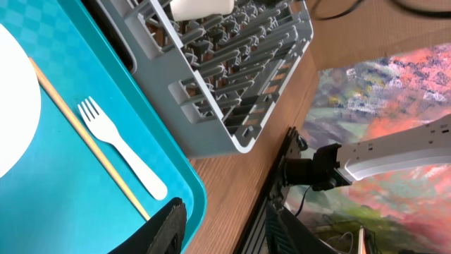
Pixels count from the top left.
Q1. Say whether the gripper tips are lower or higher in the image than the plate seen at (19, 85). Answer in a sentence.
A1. The gripper tips are lower in the image.

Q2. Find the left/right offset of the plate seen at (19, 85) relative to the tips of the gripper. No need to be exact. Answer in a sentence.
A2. My estimate is 188 millimetres left.

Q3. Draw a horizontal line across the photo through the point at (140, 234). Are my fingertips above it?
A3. Yes.

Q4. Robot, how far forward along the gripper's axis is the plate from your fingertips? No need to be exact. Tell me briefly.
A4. About 131 millimetres along the axis.

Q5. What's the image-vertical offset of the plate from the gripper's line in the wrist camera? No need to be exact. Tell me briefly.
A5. Just 16 millimetres up.

